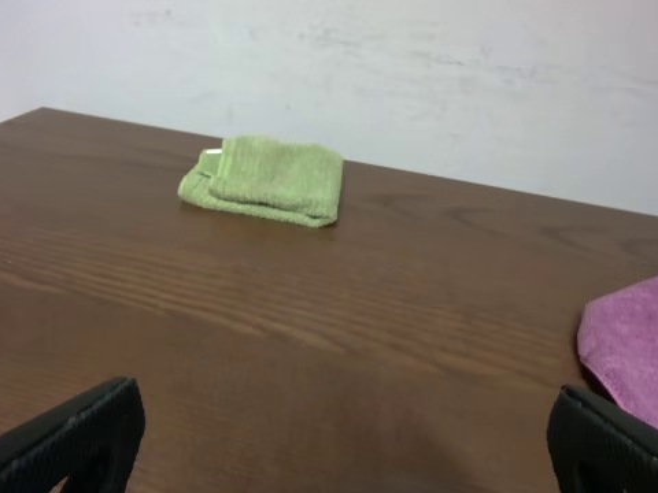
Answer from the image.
How far is the cloth at pixel column 272, row 178 from the end effector fingertips? Measure in inches. Format: JSON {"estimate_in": 16.1}
